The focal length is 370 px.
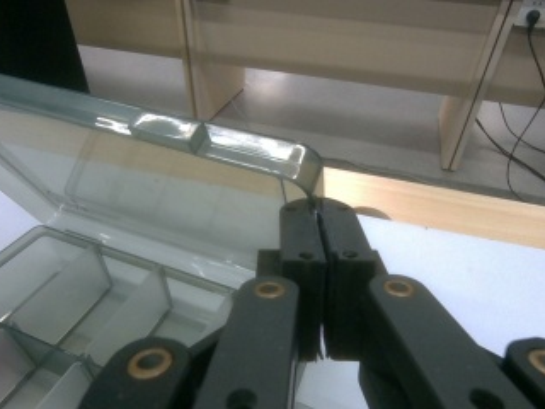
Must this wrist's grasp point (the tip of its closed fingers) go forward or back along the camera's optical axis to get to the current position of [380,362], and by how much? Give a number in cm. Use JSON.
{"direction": "back", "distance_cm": 4.5}

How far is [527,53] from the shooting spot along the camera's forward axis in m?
1.24

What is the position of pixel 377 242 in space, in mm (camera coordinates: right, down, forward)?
(85, 31, 299)

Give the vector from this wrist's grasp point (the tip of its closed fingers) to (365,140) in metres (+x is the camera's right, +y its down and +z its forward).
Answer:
(0.441, -0.317, 1.678)

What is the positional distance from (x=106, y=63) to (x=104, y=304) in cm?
264.6

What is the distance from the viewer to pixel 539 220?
35.3 cm

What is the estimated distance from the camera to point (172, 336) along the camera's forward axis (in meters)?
0.23

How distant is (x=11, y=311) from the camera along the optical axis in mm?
234

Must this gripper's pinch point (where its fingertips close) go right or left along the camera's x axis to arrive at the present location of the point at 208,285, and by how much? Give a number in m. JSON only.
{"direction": "left", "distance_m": 0.048}

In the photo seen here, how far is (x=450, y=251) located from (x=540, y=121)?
2.13 metres

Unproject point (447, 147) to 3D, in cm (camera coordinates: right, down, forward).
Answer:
(76.6, -25.0, 160.0)

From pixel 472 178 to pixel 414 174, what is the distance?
0.804 ft

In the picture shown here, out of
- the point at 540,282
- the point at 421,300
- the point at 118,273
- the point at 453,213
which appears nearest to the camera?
the point at 421,300

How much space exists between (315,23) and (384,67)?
314mm

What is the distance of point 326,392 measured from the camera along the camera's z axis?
20.7cm

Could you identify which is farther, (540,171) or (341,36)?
(540,171)

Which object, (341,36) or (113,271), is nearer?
(113,271)

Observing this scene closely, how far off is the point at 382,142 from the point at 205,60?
0.91 metres

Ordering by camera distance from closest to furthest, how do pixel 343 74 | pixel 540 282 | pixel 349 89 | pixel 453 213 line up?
1. pixel 540 282
2. pixel 453 213
3. pixel 343 74
4. pixel 349 89

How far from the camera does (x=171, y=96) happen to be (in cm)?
210.4

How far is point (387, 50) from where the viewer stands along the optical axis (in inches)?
54.84

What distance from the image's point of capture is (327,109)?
2051 millimetres

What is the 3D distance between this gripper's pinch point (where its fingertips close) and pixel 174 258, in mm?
138

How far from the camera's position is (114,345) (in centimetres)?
19.5

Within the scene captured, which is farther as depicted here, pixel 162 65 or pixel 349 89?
pixel 162 65

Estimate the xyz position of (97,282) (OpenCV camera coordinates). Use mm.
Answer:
(-115, 51, 246)

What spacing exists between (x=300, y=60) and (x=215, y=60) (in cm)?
38.0
